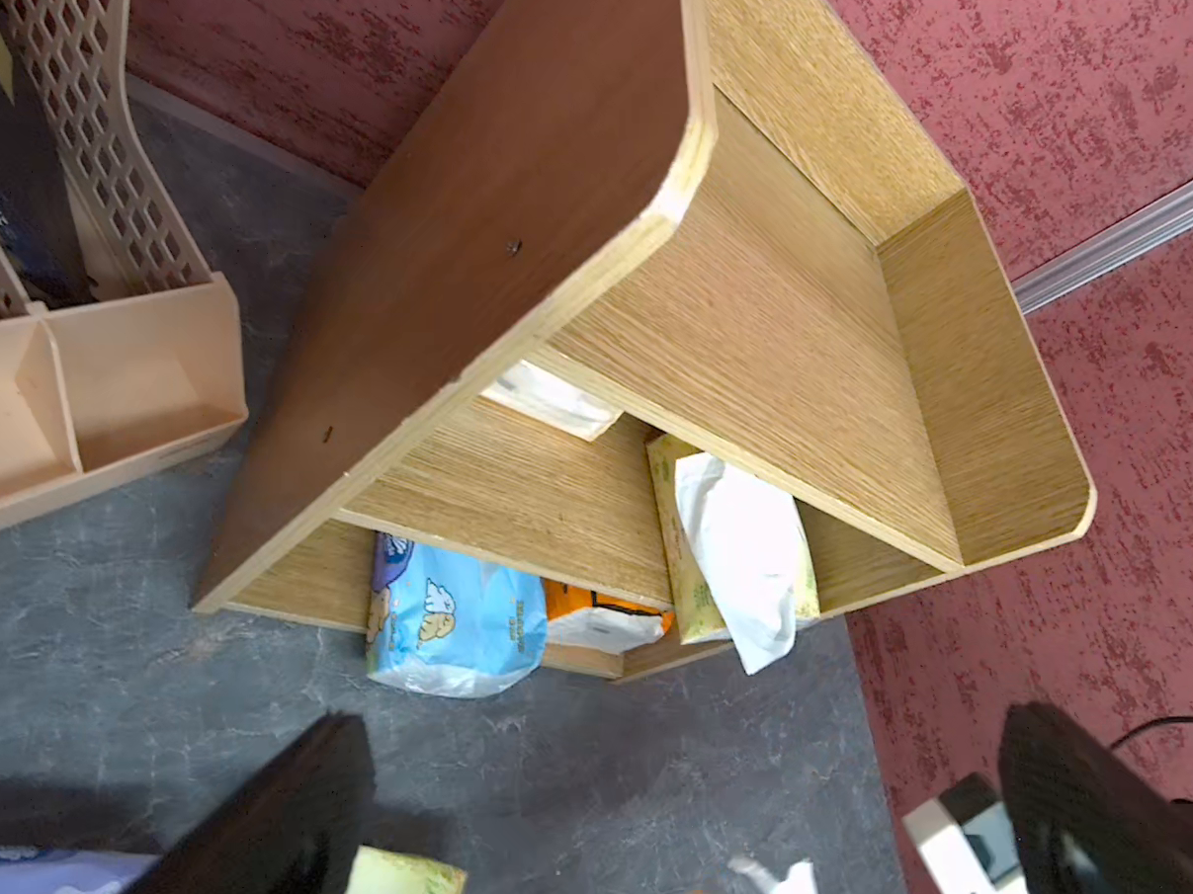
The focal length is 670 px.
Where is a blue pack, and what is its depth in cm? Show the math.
Pixel: (461, 621)
Edge pixels: (371, 605), (544, 648)
Apparent span = sqrt((544 - 371)^2 + (648 - 605)^2) = 178 px
Physical span ≈ 11.5 cm
Depth = focal length * physical span / apparent span = 670 * 11.5 / 178 = 43.3 cm
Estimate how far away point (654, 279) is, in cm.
27.3
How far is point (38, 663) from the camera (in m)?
0.33
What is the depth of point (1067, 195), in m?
0.77
